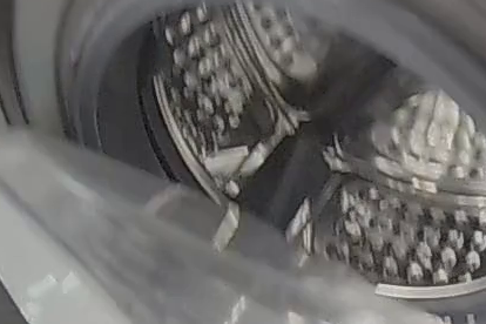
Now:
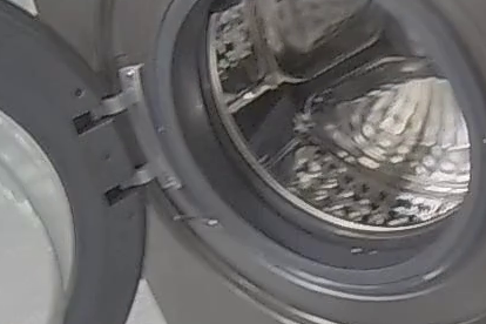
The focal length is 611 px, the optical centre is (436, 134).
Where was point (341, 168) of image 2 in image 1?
[388, 214]
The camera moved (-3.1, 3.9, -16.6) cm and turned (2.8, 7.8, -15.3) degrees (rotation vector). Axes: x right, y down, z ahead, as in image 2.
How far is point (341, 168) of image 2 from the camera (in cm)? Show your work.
In image 1: (388, 214)
Lens distortion: small
Corrected for the turn = (388, 214) rotated by (-2.8, -7.8, 15.3) degrees = (279, 219)
Parallax in x = 279 - 341 = -62 px
Pixels from centre = 279 - 436 = -157 px
Depth = (focal length · move right - pixels from centre · move ahead) / parallax = (611 · (-3.1) - (-157) · (-16.6)) / (-62) = (-1894.1 - 2606.2) / (-62) = -4500.3 / (-62) = 72.6 cm
